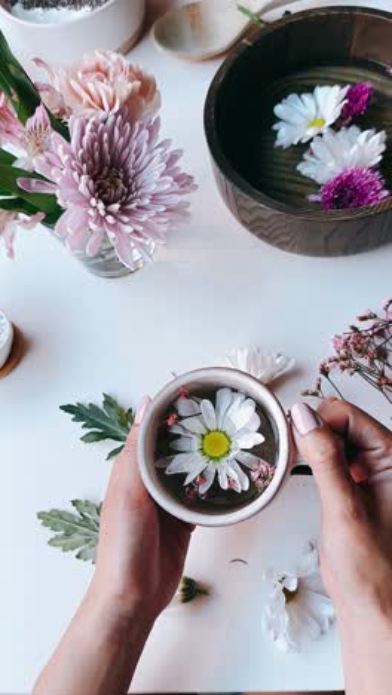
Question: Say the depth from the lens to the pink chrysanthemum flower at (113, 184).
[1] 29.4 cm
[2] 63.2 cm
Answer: 2

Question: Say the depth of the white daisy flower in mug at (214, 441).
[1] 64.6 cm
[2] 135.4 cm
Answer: 1

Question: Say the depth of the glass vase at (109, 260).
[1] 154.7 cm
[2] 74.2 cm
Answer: 2

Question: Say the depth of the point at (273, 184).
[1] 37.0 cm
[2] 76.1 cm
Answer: 2

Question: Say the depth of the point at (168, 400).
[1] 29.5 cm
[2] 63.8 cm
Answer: 2

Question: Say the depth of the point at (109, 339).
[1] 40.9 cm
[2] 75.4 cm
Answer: 2

